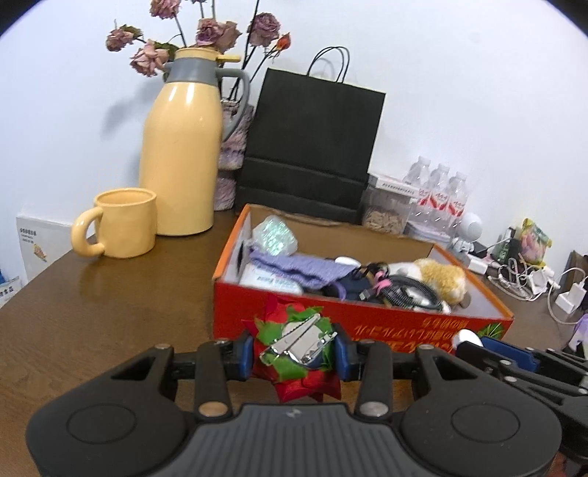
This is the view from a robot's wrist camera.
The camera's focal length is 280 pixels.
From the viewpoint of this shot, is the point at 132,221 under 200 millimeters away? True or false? false
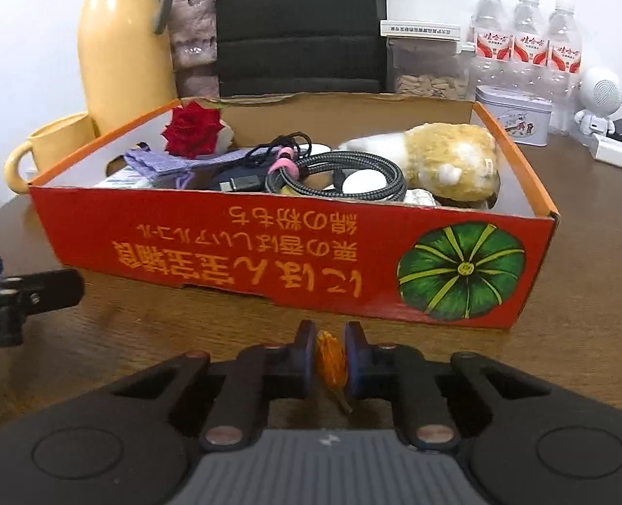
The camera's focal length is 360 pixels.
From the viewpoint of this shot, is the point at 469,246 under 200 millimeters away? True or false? true
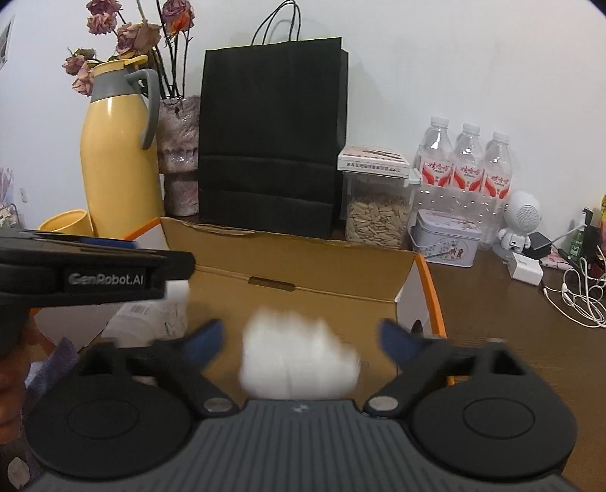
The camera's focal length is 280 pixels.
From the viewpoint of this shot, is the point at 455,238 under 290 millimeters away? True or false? false
